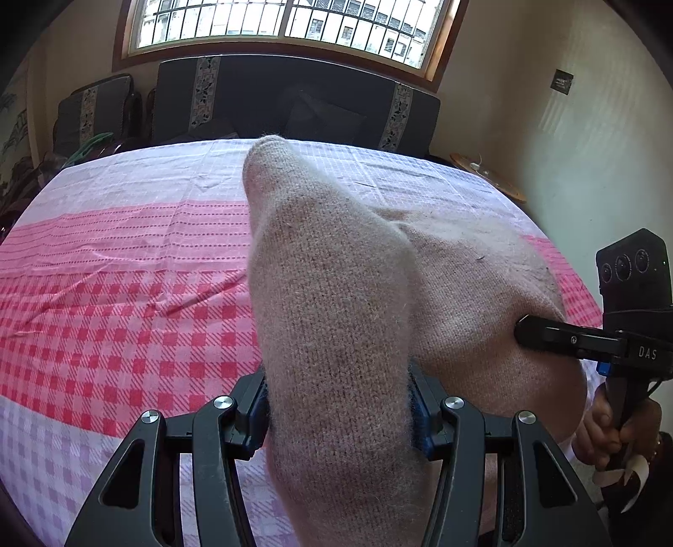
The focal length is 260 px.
Looking at point 187,366 and point 340,153, the one further back is point 340,153.
Point 523,330 and point 340,339 sit about 0.116 metres from each other.
The straight-line distance between point 478,342 and point 494,217 is 0.523 metres.
From the viewpoint, point 218,191 is farther than point 523,330 by approximately 0.198 metres.
Looking through the camera, point 478,342 is about 0.124 metres away.
